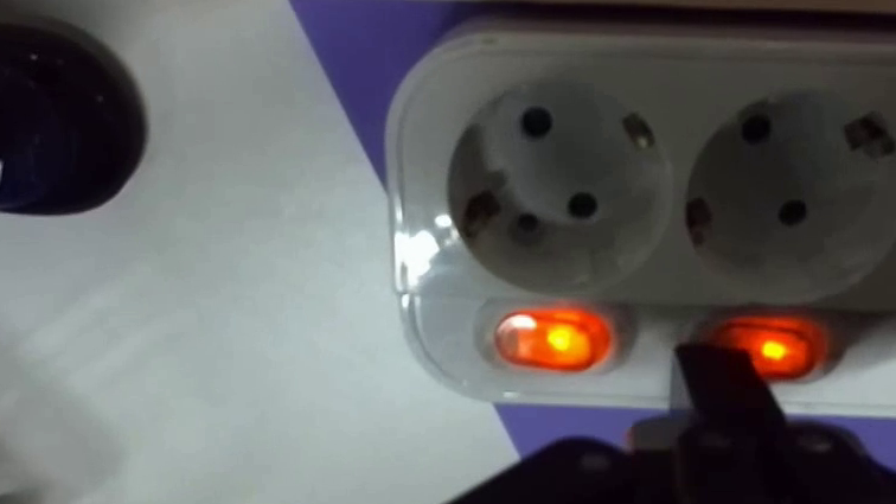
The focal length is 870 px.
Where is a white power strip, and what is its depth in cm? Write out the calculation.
Position in the image: (884, 186)
Edges: (846, 414), (857, 34)
Apparent span = sqrt((857 - 846)^2 + (414 - 34)^2) = 380 px
Real span ≈ 7.4 cm
Distance = focal length * real span / apparent span = 870 * 7.4 / 380 = 16.9 cm
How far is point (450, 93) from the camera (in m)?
0.148
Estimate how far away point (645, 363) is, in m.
0.172
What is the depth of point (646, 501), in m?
0.123
